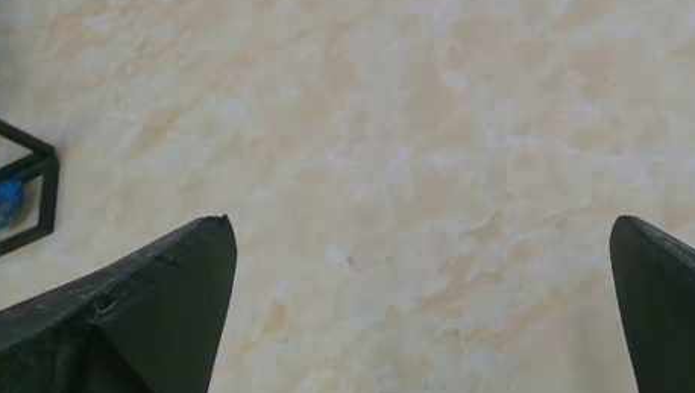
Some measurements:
What depth would a depth sensor at the camera report for the spot at (119, 2)?
Approximately 643 mm.
Where along the depth axis is the spot at (204, 94), counting from the camera?
Approximately 532 mm.
From the camera's point of view, is the spot at (232, 213) or the spot at (635, 111) farther away?
The spot at (232, 213).
Is the spot at (513, 150) more than 900 mm from where the picture was taken? True or false?
False.
Could you figure out which of the spot at (317, 56) and the spot at (454, 333) is farther away?
The spot at (317, 56).
Distance of the spot at (635, 111) relative to the spot at (204, 94)?
Approximately 329 mm.
